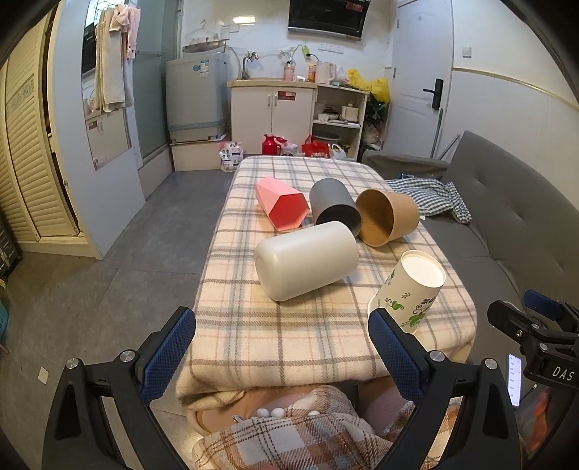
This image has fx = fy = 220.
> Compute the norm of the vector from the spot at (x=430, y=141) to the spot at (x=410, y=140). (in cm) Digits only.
27.8
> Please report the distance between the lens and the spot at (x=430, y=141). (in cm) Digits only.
122.5
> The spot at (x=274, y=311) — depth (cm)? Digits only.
23.8
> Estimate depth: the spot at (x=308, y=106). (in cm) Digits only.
161.5
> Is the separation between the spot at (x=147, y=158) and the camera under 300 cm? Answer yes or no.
yes
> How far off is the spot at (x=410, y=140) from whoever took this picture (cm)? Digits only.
147.3
